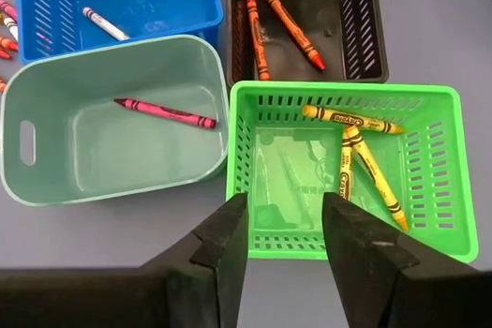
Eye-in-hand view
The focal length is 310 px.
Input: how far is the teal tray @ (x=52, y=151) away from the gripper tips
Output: 21.8cm
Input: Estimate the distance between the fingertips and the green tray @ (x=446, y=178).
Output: 15.2cm
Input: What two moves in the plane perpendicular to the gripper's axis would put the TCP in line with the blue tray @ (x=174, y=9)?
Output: left by 8.9cm, up by 8.6cm
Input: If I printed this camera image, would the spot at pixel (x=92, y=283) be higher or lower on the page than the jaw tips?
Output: lower
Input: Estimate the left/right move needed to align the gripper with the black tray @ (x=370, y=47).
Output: right by 7.4cm
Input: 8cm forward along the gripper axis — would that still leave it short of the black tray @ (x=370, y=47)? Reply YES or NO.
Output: YES
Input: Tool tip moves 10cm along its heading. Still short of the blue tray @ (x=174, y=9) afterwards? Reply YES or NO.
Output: YES
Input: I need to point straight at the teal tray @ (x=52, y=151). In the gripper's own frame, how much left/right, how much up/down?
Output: left by 17.3cm, down by 2.3cm
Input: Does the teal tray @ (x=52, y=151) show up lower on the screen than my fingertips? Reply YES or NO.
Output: NO
